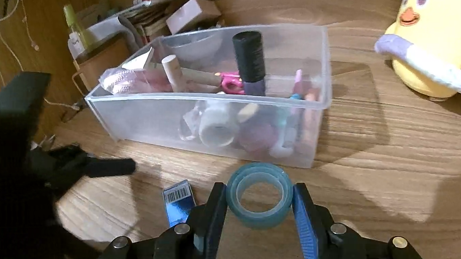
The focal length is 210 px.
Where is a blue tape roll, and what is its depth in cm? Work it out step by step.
Position in the image: (253, 173)
Opposite edges: (259, 162), (259, 228)
Apparent span = 228 − 162 = 66 px
True span ≈ 3.9 cm
Depth = focal length × true span ÷ apparent span = 210 × 3.9 ÷ 66 = 12.4 cm
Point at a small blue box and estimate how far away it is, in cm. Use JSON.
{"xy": [179, 201], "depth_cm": 16.2}
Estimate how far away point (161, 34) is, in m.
0.31
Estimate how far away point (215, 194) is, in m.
0.10
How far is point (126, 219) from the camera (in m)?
0.16
